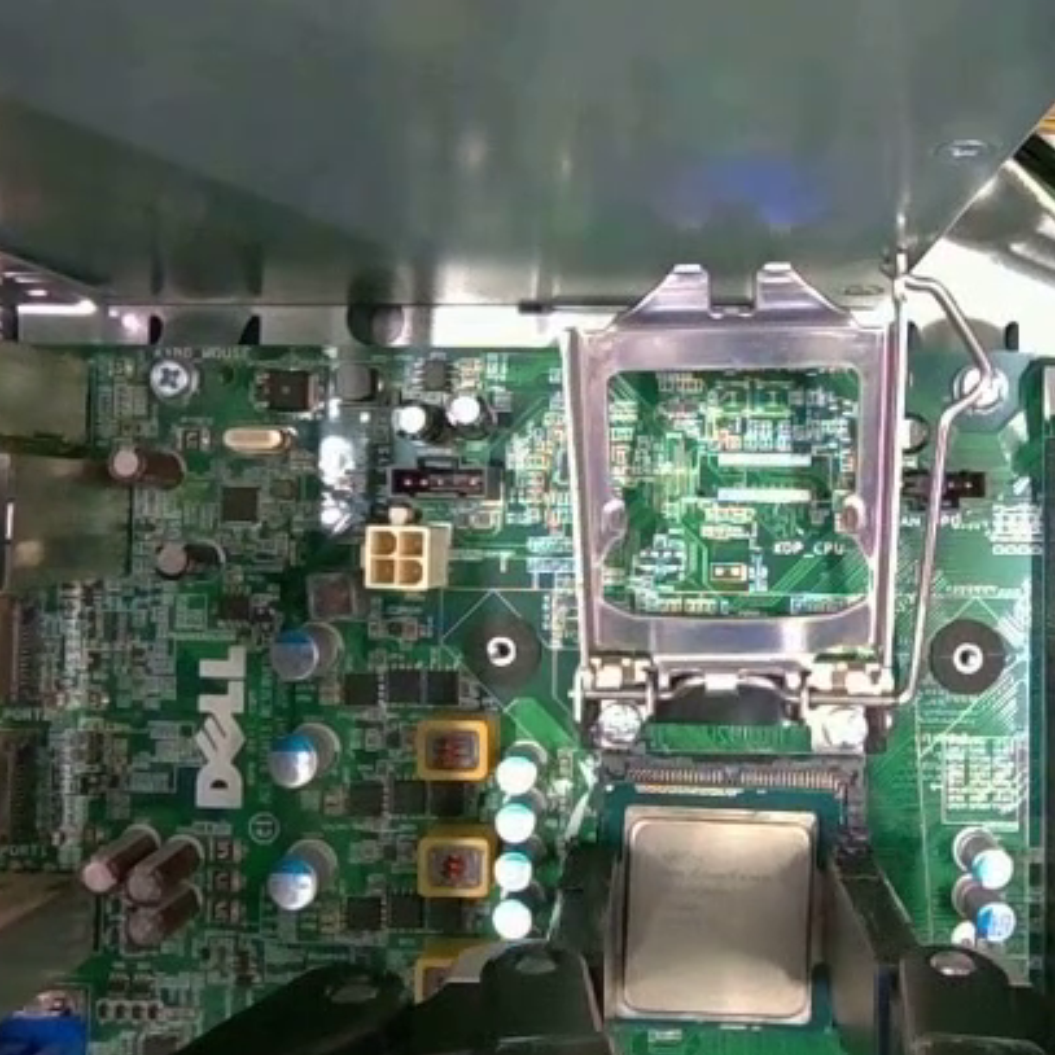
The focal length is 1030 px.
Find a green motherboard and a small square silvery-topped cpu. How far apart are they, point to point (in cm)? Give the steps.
Green motherboard: pixel (226, 631), depth ≈ 17.0 cm
Small square silvery-topped cpu: pixel (719, 913), depth ≈ 15.8 cm
Offset in the image plane ≈ 9.2 cm
Depth offset = 17.0 − 15.8 = 1.2 cm
Straight-line distance = √(offset in the image plane² + depth offset²) = √(9.2² + 1.2²) = 9.3 cm
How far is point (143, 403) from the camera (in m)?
0.171
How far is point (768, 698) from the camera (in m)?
0.163
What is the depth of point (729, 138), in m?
0.101
